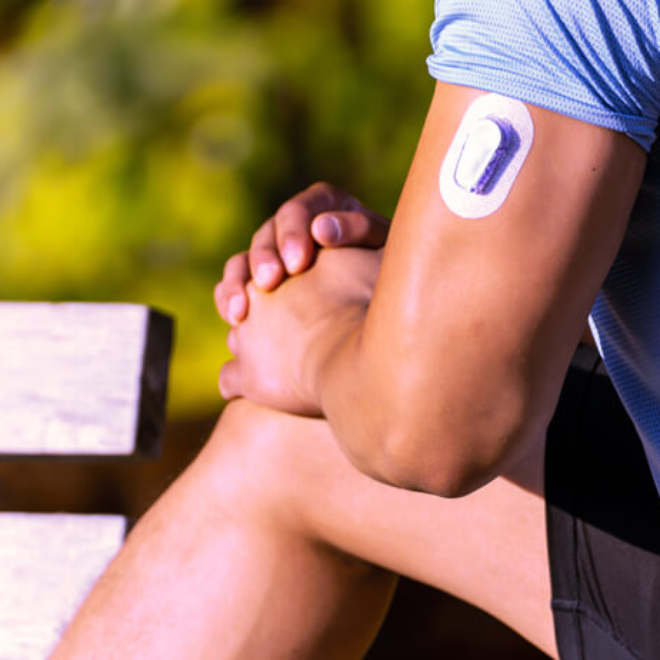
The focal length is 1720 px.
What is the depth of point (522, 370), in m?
0.85
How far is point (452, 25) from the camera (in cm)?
82.8
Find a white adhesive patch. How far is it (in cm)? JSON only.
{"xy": [486, 155], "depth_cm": 80.3}
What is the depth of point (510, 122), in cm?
80.5
